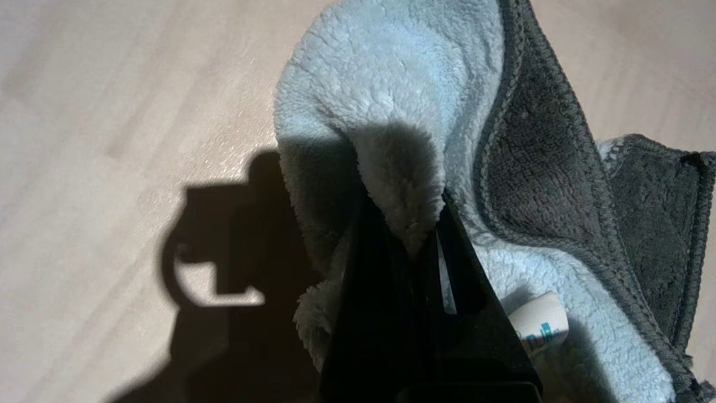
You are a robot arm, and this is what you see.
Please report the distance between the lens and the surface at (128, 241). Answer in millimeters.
170 millimeters

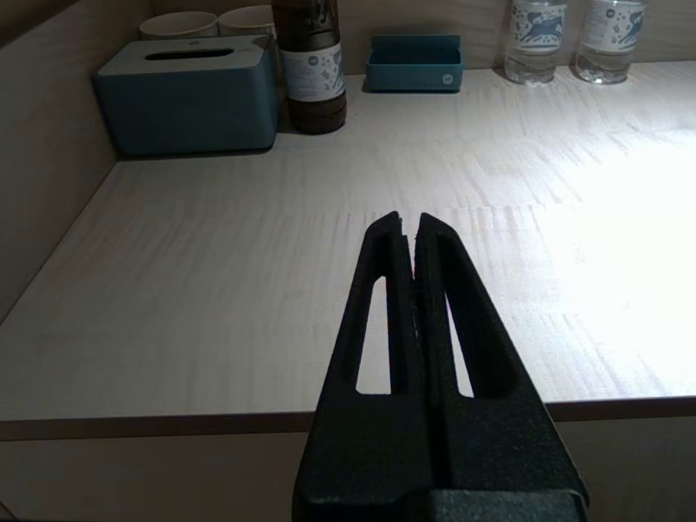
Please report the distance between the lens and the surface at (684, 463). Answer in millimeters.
337 millimeters

